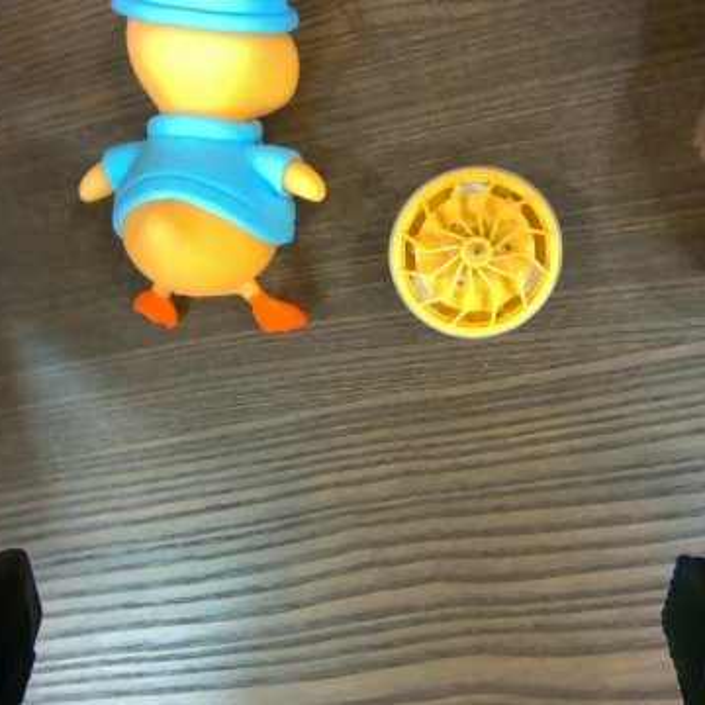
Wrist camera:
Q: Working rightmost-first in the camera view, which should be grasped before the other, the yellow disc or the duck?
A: The yellow disc
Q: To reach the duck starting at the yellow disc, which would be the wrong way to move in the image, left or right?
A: Right
